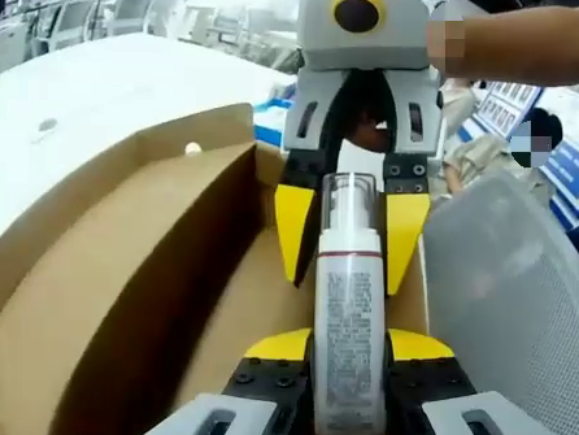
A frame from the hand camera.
How much farther into the scene does the spot at 457,257 lie than the spot at 135,221?
Answer: Looks like 14.4 centimetres.
What's the range from the camera to the bottle at 349,330?
Answer: The camera is 9.8 centimetres from the bottle at 349,330.
how far away is the spot at 504,21 from the spot at 135,221
Answer: My estimate is 36.0 centimetres.
Work out how far the spot at 244,187 is from the camera's viewpoint.
Answer: Estimated at 24.2 centimetres.
I'm wondering how far the bottle at 349,330 is from the spot at 244,187.
Answer: Roughly 17.2 centimetres.
Is the spot at 186,230 farther from the camera than the spot at 236,333, or is it the other way around?
Answer: The spot at 236,333 is farther.
In this picture, how far from the camera is the spot at 474,405?
Answer: 4.4 centimetres from the camera.
At what distance from the camera does the spot at 504,21 appear?
Answer: Looks like 15.3 centimetres.
